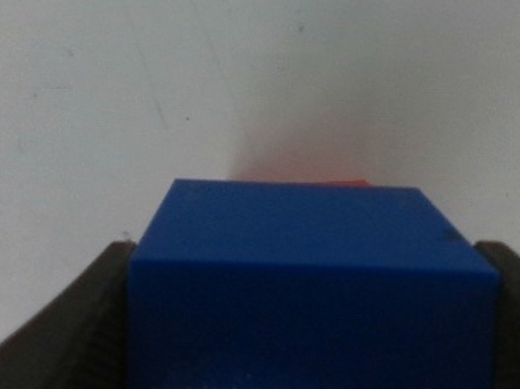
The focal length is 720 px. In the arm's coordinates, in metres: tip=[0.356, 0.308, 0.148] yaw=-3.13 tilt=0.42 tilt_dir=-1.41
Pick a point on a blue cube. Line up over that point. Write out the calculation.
Blue cube: pixel (306, 289)
Going straight down, the gripper lands at: (299, 304)
Error right in the image ≈ 0.001 m
Error up in the image ≈ 0.002 m
Image right, in the arm's axes = (cos(yaw), sin(yaw)) = (cos(-3.13), sin(-3.13)) = (-1.000, -0.012)
Image up, in the arm's axes = (-sin(yaw), cos(yaw)) = (0.012, -1.000)
Move = error right × image right + error up × image up = 0.001 × (-1.000, -0.012) + 0.002 × (0.012, -1.000) = (-0.001, -0.002) m
Goal = tip + move = (0.356, 0.308) + (-0.001, -0.002) = (0.355, 0.306) m
Distance to move = √((-0.001)² + (-0.002)²) = 0.002 m
Lined up already (within 0.02 m)? 0.002 < 0.02, so yes
